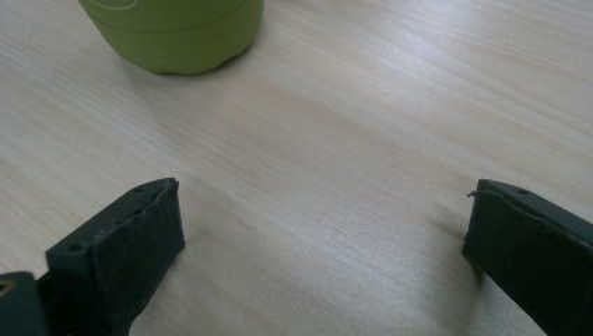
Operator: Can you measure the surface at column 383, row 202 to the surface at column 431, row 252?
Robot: Somewhere around 2.2 cm.
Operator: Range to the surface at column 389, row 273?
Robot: Around 9.5 cm.
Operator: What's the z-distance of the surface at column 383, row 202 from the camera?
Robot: Its depth is about 10.6 cm.
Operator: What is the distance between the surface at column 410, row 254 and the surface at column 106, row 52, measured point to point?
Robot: Approximately 15.2 cm.
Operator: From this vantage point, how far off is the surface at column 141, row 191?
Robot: I'd estimate 7.0 cm.
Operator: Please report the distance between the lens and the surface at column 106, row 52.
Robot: Somewhere near 13.7 cm.
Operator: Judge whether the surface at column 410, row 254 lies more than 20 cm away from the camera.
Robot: nope
